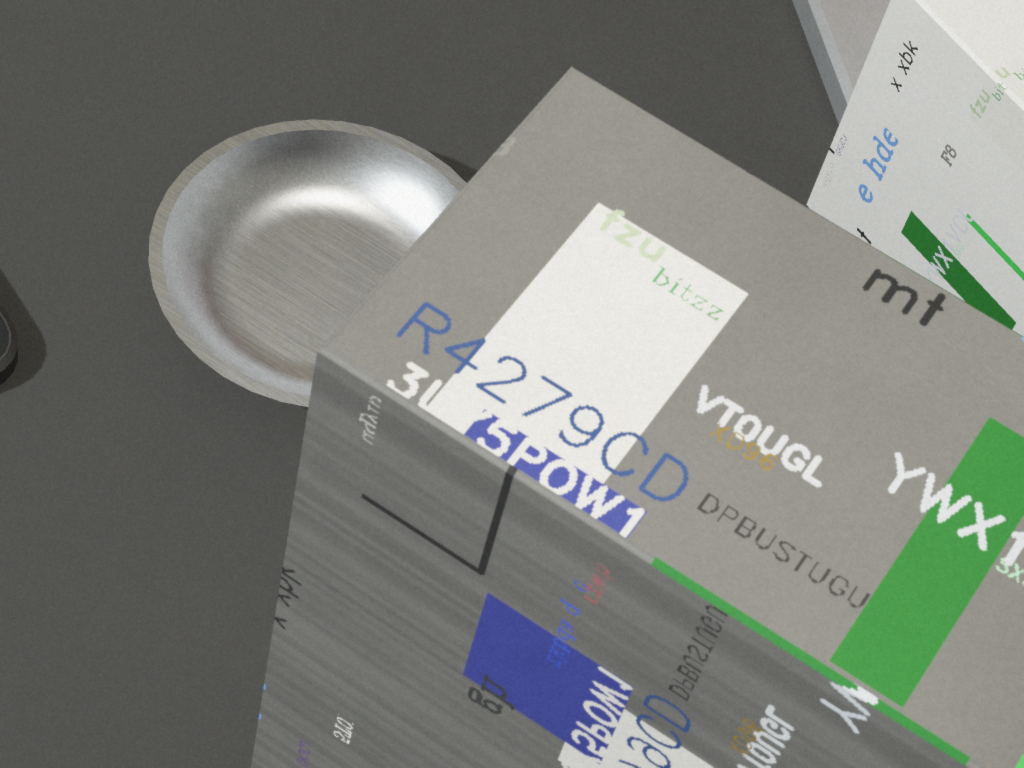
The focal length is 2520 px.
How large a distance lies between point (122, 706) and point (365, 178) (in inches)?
5.62

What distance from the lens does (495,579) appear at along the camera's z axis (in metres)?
0.319

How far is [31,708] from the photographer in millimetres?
509

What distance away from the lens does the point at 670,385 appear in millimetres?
310

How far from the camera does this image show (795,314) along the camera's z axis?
1.046 feet

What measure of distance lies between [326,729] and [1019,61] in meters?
0.235

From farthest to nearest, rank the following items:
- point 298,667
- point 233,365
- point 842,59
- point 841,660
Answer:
point 842,59 > point 233,365 > point 298,667 > point 841,660

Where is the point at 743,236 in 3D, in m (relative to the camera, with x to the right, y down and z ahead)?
(0.030, -0.019, 0.324)

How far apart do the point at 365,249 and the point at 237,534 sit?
0.262ft

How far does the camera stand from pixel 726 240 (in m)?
0.324

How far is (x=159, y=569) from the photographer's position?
531 mm

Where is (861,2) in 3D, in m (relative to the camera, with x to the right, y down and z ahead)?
(0.088, -0.097, 0.637)

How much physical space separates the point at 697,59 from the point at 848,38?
0.038 m

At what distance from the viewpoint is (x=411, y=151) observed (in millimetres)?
583

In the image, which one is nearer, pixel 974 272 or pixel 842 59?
pixel 974 272

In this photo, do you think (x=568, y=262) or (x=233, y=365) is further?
(x=233, y=365)

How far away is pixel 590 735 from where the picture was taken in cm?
33.3

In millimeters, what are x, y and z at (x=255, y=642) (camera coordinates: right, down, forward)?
(-54, 54, 525)

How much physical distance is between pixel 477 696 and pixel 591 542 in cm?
5.2

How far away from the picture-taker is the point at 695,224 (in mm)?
324

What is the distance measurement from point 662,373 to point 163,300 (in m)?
0.258

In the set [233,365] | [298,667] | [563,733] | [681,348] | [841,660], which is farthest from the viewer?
[233,365]
